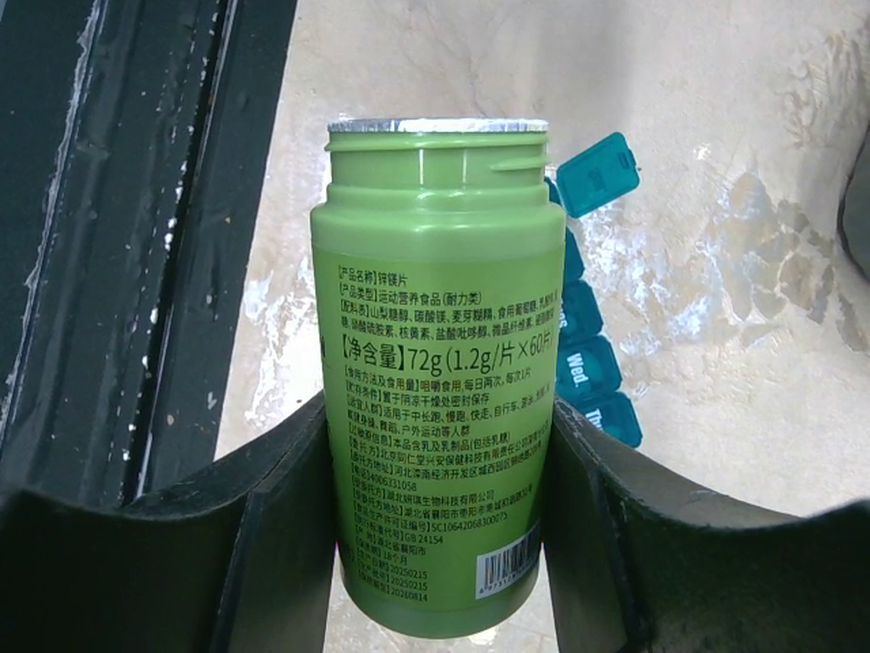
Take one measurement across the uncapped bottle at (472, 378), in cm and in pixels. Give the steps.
True size ≈ 4.4 cm
Opposite edges: (324, 378), (553, 378)
Apparent size = 553 - 324 = 229 px
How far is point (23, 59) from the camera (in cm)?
28.2
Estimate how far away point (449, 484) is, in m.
0.098
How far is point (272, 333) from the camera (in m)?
0.279
